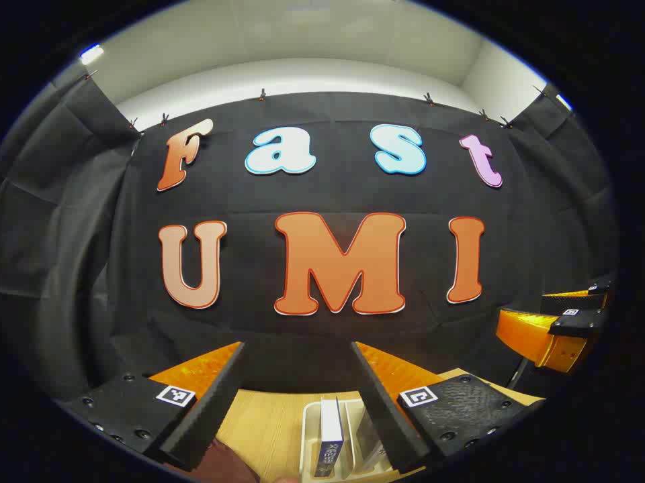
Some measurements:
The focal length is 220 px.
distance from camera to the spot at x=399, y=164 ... 62.7 centimeters
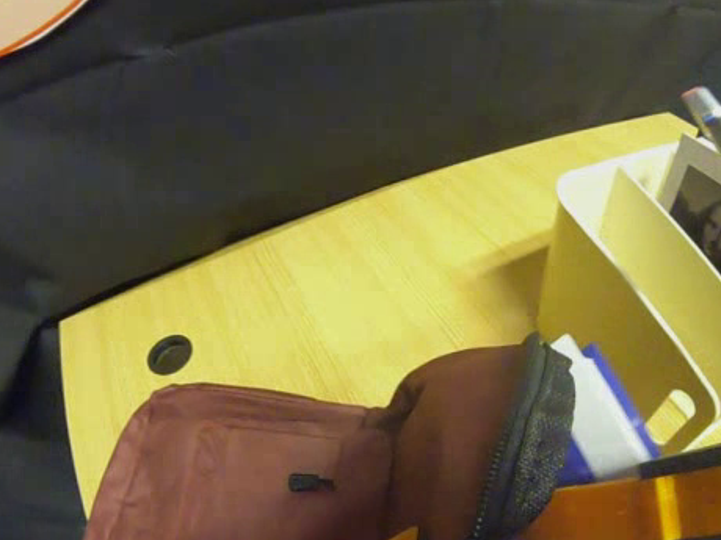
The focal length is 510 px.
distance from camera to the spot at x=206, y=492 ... 32.9 centimeters
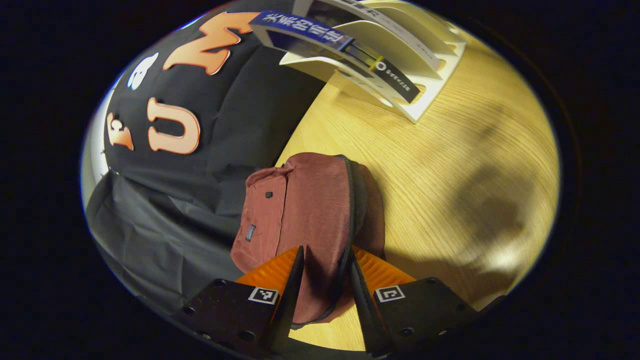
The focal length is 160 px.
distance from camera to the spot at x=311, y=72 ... 23.0 centimeters
